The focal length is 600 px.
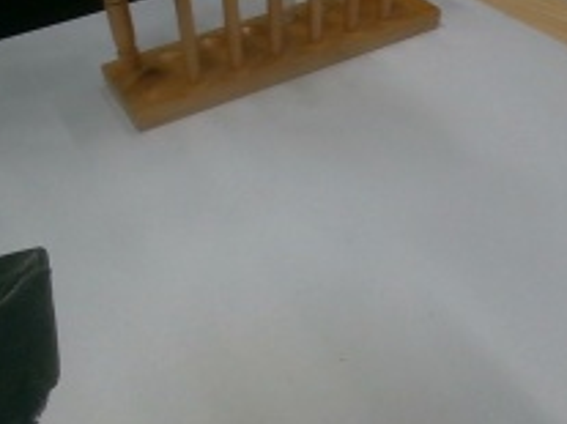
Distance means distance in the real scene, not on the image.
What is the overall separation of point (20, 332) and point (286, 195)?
255 millimetres

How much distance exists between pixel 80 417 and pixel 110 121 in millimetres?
207

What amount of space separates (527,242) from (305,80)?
7.43 inches

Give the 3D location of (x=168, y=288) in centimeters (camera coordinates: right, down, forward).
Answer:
(-5.5, 3.7, 28.6)

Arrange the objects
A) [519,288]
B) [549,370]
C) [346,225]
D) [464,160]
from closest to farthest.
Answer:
[549,370] < [519,288] < [346,225] < [464,160]

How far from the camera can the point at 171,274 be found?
291mm

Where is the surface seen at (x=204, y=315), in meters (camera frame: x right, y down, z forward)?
(-0.037, 0.048, 0.273)

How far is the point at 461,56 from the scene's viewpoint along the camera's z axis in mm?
426

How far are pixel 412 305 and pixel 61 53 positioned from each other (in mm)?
333

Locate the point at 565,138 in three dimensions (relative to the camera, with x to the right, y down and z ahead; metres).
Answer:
(0.167, -0.044, 0.354)

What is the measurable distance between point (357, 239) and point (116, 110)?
19.2 centimetres

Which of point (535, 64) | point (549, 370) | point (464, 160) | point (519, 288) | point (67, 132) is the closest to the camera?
point (549, 370)

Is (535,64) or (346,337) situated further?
(535,64)

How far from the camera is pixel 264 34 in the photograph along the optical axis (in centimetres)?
42.8

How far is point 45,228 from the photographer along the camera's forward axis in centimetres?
31.9

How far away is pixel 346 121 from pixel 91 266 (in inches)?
6.98

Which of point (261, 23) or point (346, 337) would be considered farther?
point (261, 23)

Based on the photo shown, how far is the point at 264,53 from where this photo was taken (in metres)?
0.411

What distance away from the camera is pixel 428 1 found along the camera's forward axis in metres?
0.454

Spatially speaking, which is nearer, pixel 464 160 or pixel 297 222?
pixel 297 222

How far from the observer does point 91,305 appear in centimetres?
28.1

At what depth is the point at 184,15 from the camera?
359 millimetres

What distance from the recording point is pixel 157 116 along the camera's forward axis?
37.6 cm
